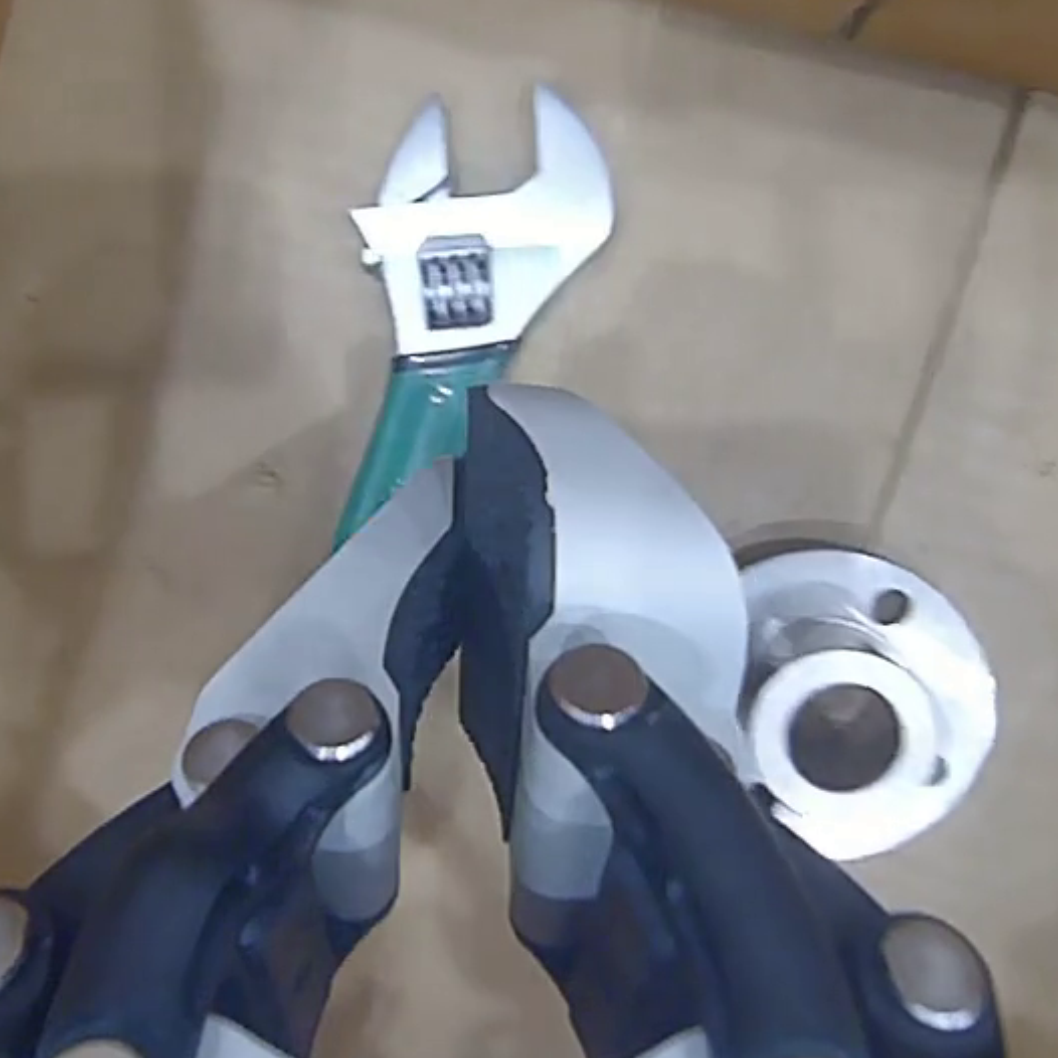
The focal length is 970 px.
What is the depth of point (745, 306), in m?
0.17
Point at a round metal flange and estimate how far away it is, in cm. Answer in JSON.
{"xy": [865, 674], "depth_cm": 15.1}
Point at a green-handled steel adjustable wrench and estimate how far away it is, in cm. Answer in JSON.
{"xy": [463, 268], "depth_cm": 16.5}
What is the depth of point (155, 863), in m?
0.07
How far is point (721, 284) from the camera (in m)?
0.17
